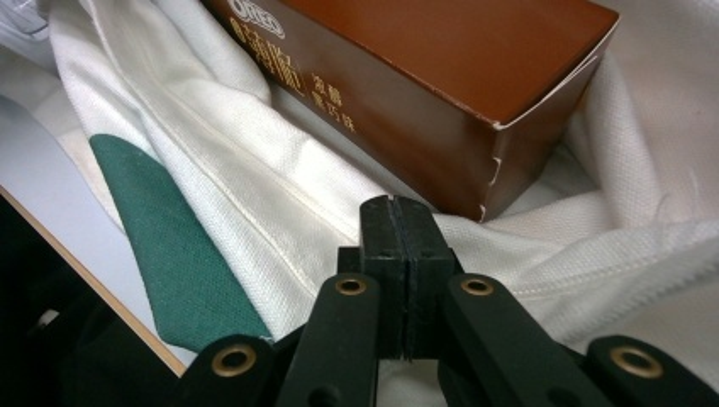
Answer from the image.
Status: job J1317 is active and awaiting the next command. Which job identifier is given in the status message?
Job J1317.
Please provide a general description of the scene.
A black gripper with brass-coloured pivots extends into the view from the bottom edge. Beyond it, a brown carton rests on rumpled white fabric that has a dark green patch. A pale surface with a light brown edge is visible at the left, next to a dark area.
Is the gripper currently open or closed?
The gripper is closed, with its two jaws pressed together.
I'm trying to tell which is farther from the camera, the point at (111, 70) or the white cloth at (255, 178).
the point at (111, 70)
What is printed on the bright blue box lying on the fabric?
The box is brown rather than blue, and it bears the OREO logo along with gold-coloured characters.
